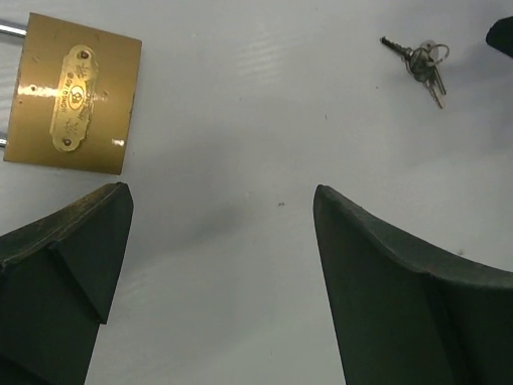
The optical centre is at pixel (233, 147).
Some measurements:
1. From the spot where the gripper fingertips meet, where is the padlock? I want three numbers in centimetres, along the camera axes x right, y down, z forward.
(-6.8, -3.6, 2.8)
